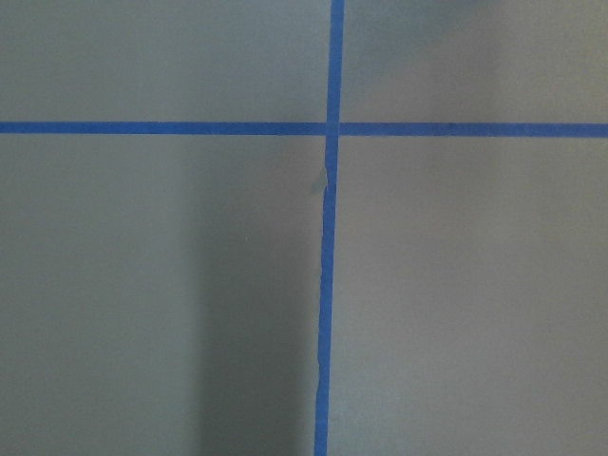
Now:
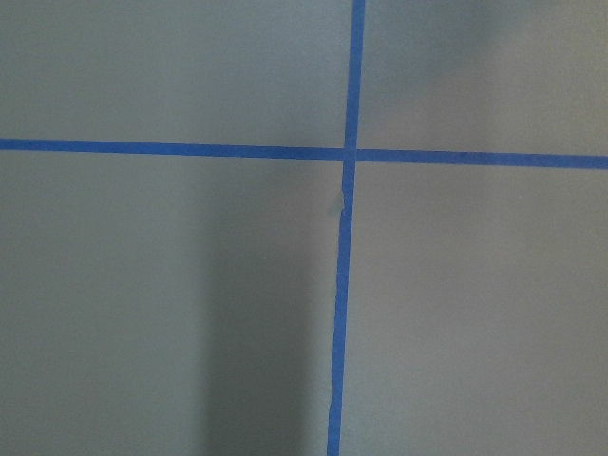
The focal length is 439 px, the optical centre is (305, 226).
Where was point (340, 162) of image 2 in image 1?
[323, 137]
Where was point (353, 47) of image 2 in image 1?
[335, 15]
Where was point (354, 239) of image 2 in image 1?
[339, 218]
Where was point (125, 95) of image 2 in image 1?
[99, 73]
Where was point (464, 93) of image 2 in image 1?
[452, 60]
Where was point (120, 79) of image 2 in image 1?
[92, 56]
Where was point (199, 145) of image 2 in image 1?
[176, 123]
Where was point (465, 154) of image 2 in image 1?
[453, 125]
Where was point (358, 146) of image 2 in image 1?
[341, 120]
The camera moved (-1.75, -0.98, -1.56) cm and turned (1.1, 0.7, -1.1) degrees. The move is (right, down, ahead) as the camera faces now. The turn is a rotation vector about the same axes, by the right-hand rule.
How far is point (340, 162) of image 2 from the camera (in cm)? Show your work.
Same point in image 1: (323, 137)
Lens distortion: small
Without the rotation = (323, 137) rotated by (-1.1, -0.7, 1.1) degrees = (319, 146)
Parallax in x = 319 - 340 = -21 px
Pixels from centre = 319 - 305 = 14 px
Depth = (focal length * move right - pixels from centre * move ahead) / parallax = (439 * (-1.75) - 14 * (-1.56)) / (-21) = (-768.25 - (-21.84)) / (-21) = -746.41 / (-21) = 35.5 cm
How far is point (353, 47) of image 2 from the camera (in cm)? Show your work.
Same point in image 1: (335, 15)
Lens distortion: small
Without the rotation = (335, 15) rotated by (-1.1, -0.7, 1.1) degrees = (333, 26)
Parallax in y = 26 - 47 = -21 px
Pixels from centre = 26 - 226 = -200 px
Depth = (focal length * move down - pixels from centre * move ahead) / parallax = (439 * (-0.98) - (-200) * (-1.56)) / (-21) = (-430.22 - 312) / (-21) = -742.22 / (-21) = 35.3 cm
